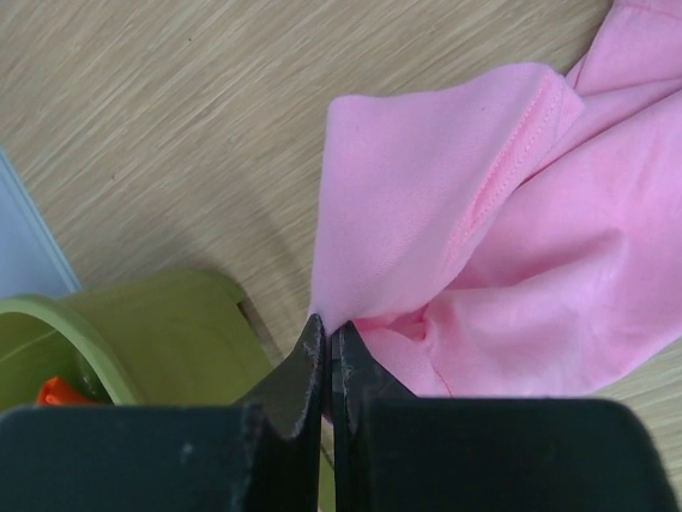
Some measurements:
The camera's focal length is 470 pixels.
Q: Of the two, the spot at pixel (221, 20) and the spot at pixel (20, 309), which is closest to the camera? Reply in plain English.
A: That would be the spot at pixel (20, 309).
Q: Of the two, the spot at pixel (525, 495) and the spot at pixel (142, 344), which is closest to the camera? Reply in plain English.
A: That would be the spot at pixel (525, 495).
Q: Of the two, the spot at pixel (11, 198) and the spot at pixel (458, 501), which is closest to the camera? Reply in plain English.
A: That would be the spot at pixel (458, 501).
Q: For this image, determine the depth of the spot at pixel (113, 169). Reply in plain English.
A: 0.450 meters from the camera.
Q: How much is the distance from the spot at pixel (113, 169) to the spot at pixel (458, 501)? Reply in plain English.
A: I get 0.487 meters.
